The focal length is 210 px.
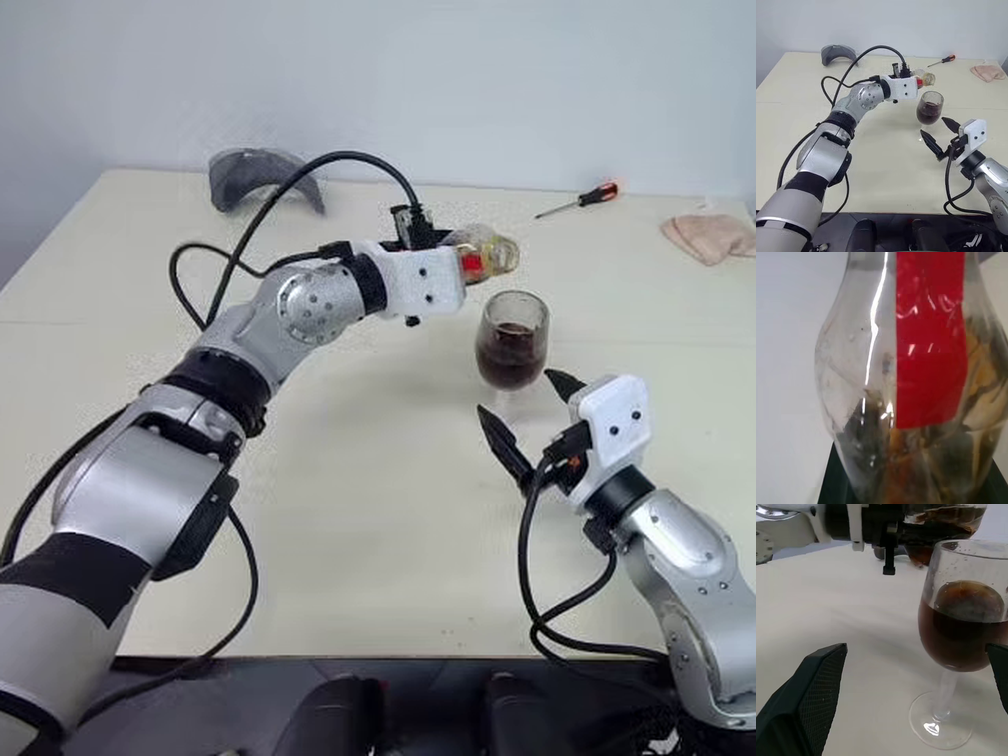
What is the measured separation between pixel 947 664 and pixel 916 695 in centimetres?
10.4

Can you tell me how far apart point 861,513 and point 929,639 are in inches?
4.95

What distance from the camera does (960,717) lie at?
0.219 m

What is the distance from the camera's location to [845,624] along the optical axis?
14.69 inches

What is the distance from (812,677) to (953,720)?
0.652 feet

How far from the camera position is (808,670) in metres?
0.070

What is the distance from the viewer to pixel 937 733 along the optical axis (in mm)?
208

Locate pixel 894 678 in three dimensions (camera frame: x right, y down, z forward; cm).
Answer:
(1.7, 6.3, 26.7)

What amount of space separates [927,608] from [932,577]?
2.3 centimetres

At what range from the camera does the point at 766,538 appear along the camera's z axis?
21.1cm

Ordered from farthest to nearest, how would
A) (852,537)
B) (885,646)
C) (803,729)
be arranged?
(885,646)
(852,537)
(803,729)

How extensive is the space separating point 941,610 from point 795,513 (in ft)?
0.557

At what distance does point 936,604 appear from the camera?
0.475ft

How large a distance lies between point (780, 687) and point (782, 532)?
0.194 metres

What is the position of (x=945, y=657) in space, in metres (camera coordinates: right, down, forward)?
(0.047, 0.021, 0.151)

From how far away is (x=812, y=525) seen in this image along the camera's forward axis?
207 mm

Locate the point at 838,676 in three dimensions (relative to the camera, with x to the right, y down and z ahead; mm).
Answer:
(-19, 20, 92)

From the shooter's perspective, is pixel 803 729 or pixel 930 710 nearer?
pixel 803 729

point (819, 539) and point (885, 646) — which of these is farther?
point (885, 646)

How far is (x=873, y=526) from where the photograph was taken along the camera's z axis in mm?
187

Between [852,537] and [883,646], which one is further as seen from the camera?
[883,646]

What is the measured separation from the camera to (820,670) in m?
0.071

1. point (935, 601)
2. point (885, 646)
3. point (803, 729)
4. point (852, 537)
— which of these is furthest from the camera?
point (885, 646)
